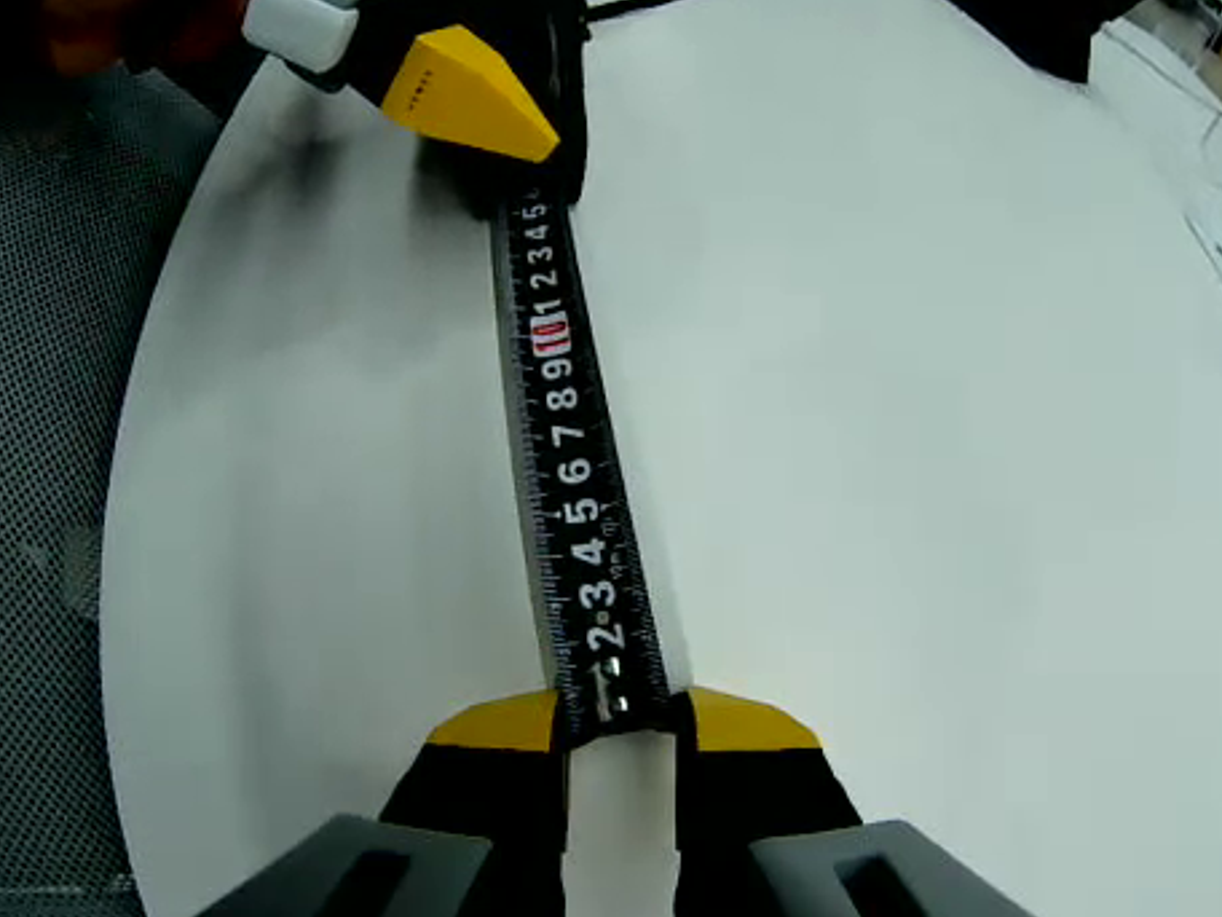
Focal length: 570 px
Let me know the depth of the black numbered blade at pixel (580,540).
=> about 118 millimeters
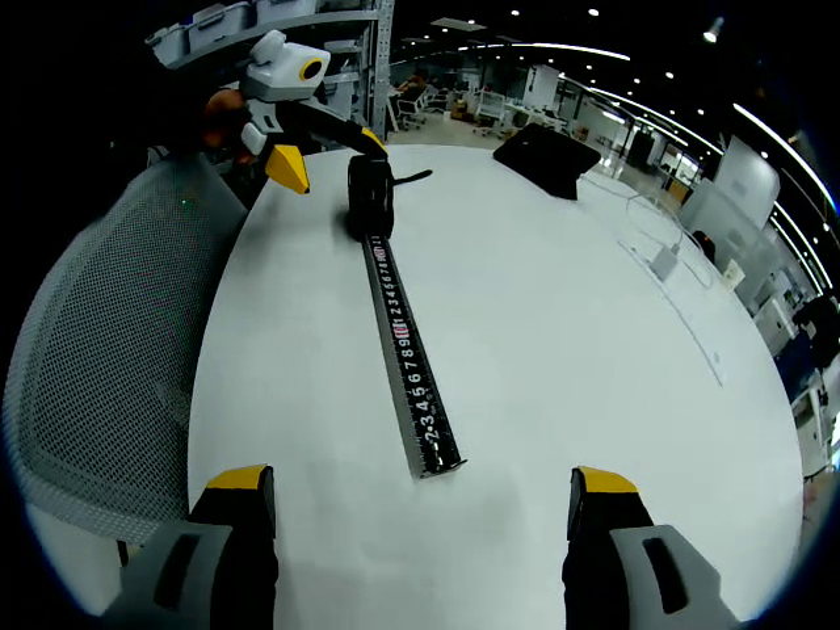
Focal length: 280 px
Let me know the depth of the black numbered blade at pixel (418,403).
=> about 169 millimeters
